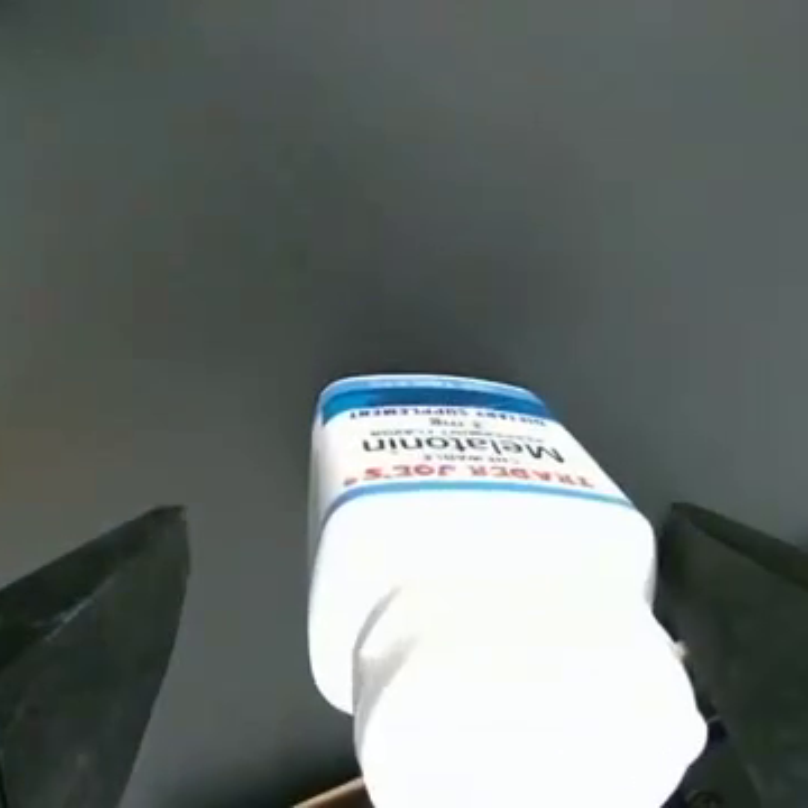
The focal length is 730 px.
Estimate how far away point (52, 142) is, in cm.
13.4
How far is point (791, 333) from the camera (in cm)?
15.7
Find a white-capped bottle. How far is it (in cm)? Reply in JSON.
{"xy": [494, 654], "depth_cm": 8.4}
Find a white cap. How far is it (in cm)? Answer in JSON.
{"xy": [515, 714], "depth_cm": 8.2}
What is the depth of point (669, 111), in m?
0.14
